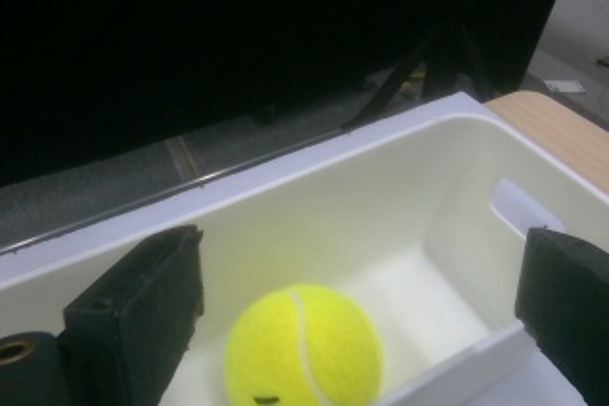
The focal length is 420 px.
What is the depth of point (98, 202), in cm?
118.3
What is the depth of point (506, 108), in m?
0.405
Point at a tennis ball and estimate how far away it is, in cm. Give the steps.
Location: (303, 368)
Edges: (230, 401), (367, 319)
Apparent size = √((367 − 230)² + (401 − 319)²) = 160 px
Real size ≈ 6.1 cm
Distance from the camera = focal length × real size ÷ apparent size = 420 × 6.1 ÷ 160 = 16.0 cm
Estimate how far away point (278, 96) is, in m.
1.269
